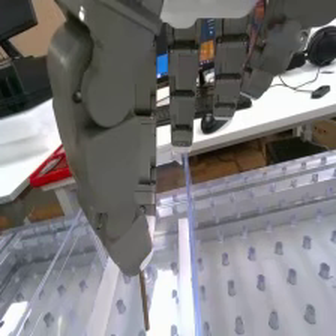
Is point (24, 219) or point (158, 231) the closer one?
point (158, 231)

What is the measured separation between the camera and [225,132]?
1.850ft

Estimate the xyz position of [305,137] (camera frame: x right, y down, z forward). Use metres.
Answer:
(0.630, -0.106, 0.951)

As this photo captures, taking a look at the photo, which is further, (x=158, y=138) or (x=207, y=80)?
(x=207, y=80)

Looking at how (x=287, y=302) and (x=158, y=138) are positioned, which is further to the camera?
(x=158, y=138)

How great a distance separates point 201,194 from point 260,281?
12.7cm

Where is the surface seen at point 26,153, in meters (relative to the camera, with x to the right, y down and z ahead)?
(-0.627, -0.044, 0.887)

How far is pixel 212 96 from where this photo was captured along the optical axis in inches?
31.58

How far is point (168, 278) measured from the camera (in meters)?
0.195

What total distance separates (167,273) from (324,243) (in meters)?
0.144

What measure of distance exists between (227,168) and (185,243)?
5.437 ft

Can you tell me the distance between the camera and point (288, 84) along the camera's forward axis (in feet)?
2.370

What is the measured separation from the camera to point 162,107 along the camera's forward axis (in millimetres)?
874

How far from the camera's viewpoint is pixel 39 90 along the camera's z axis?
36.90 inches

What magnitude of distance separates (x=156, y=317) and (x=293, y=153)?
93.3cm

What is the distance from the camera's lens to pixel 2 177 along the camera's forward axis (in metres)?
0.755

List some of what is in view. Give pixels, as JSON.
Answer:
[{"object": "clear container", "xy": [192, 255]}]

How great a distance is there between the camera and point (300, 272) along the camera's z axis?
16.7 cm
